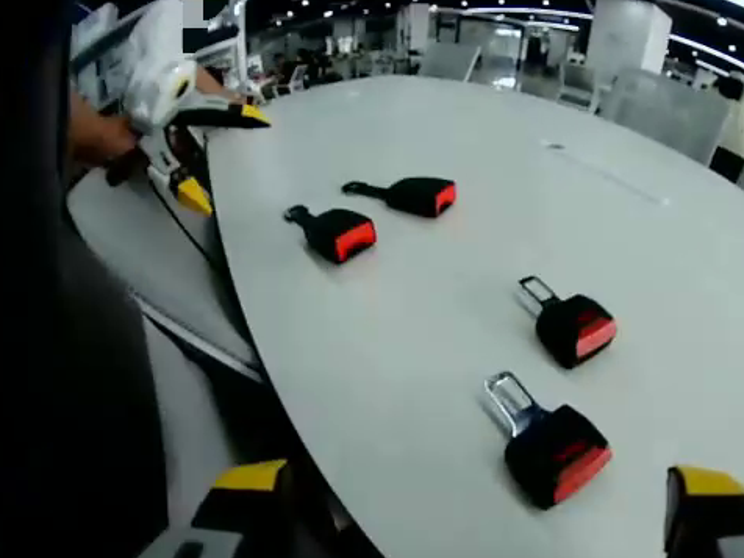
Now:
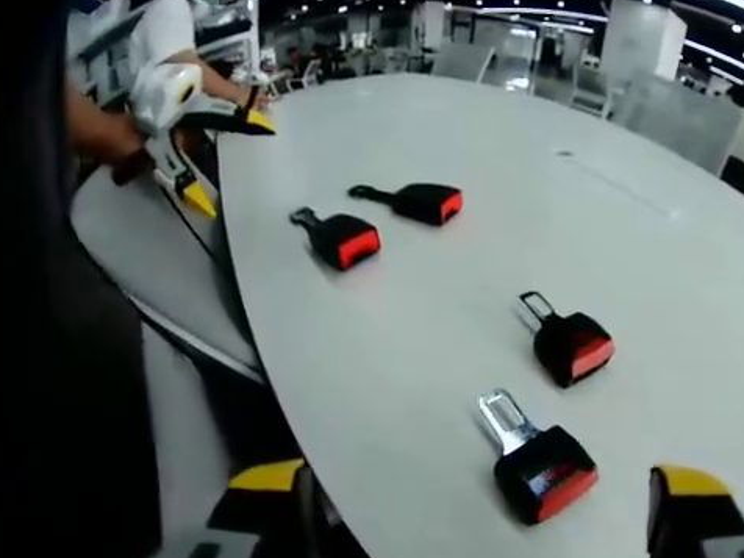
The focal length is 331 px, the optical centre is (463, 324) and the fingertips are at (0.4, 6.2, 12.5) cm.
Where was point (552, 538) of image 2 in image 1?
[566, 522]
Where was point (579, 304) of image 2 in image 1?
[577, 287]
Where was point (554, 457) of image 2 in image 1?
[564, 436]
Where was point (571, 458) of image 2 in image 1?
[582, 437]
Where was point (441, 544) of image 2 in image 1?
[455, 534]
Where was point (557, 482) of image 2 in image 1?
[570, 462]
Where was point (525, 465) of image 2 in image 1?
[536, 446]
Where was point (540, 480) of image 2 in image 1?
[553, 461]
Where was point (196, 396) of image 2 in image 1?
[195, 396]
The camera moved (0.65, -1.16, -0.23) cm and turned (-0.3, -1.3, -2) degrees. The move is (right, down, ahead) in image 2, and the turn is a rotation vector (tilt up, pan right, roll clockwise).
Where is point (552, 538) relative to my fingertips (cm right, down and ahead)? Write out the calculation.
Match in image 1: (566, 522)
Lens distortion: large, but it mostly cancels out here
With the camera's turn undone = (566, 522) rotated by (0.3, 1.3, 2) degrees = (567, 525)
Parallax in x = 567 − 552 = 15 px
Pixels from centre = 567 − 463 = 104 px
Depth = (focal length × move right − pixels from centre × move ahead) / parallax = (331 × 0.65 − 104 × (-0.23)) / 15 = (215.15 − (-23.92)) / 15 = 239.07 / 15 = 15.9 cm
Right of the camera ≈ 5.2 cm
Down from the camera ≈ 12.6 cm
From the fingertips = (right, down, depth) − fingertips = (5.2, 12.6, 15.9) − (0.4, 6.2, 12.5) = (4.8, 6.4, 3.4) cm
Between the fingers? no
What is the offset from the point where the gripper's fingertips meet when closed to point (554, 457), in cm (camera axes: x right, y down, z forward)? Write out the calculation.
Match in image 1: (564, 436)
Lens distortion: too large to triangulate
Estimated depth ≈ 17.3 cm
Right of the camera ≈ 5.1 cm
Down from the camera ≈ 7.6 cm
From the fingertips = (right, down, depth) − fingertips = (5.1, 7.6, 17.3) − (0.4, 6.2, 12.5) = (4.7, 1.4, 4.8) cm
Between the fingers? no
